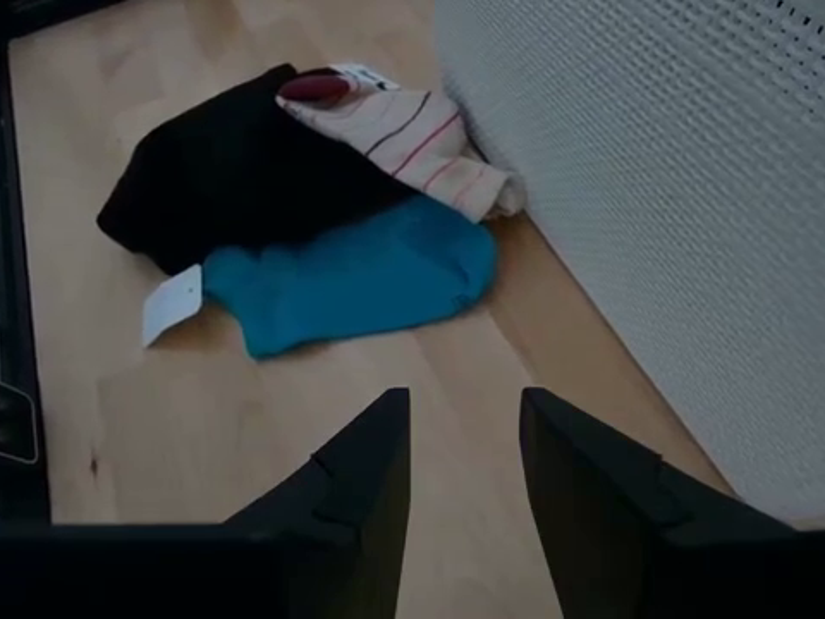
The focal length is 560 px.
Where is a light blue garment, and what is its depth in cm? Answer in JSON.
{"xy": [397, 269], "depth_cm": 32.4}
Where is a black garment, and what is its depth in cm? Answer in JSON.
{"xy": [238, 179], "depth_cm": 32.8}
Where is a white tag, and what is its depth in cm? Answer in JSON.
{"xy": [172, 303], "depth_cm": 32.8}
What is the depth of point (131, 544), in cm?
3.5
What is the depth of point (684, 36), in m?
0.16
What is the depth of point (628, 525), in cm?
6.2
